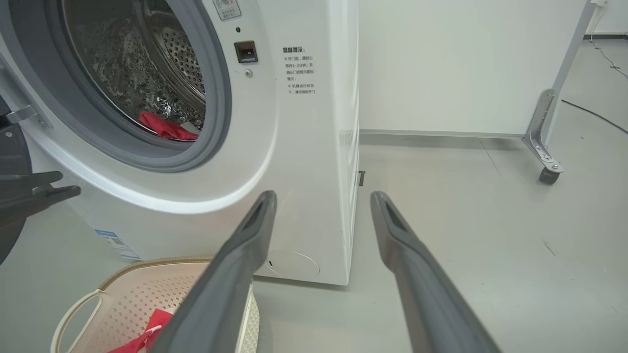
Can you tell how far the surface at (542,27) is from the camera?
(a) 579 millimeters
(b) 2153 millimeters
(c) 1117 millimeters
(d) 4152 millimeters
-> (a) 579 millimeters
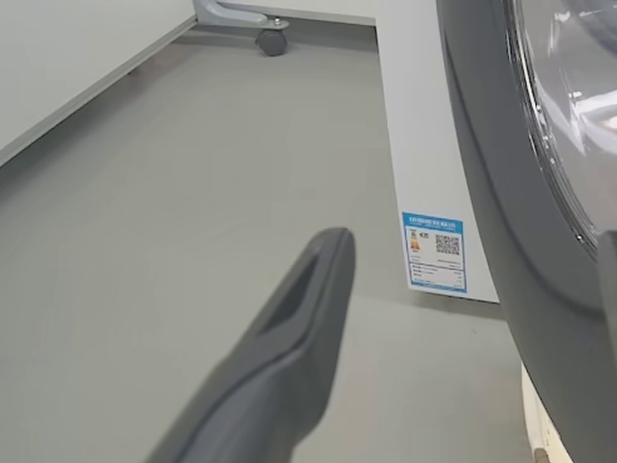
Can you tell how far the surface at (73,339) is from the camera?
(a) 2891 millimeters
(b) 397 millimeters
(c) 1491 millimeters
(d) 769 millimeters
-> (d) 769 millimeters
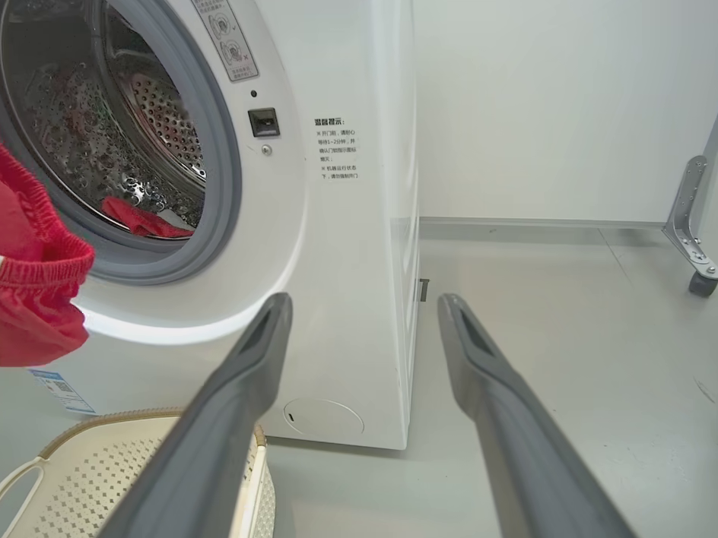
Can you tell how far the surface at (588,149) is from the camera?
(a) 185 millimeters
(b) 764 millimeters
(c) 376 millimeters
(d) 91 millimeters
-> (b) 764 millimeters
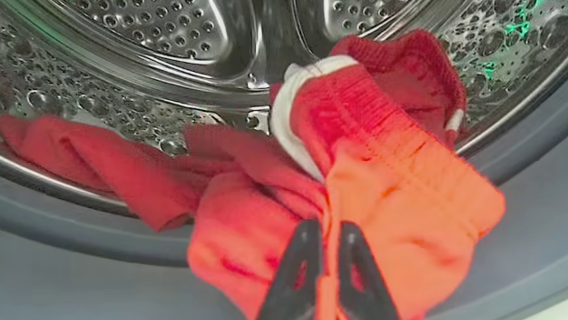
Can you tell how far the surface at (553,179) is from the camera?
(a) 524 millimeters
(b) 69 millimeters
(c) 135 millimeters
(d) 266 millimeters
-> (c) 135 millimeters
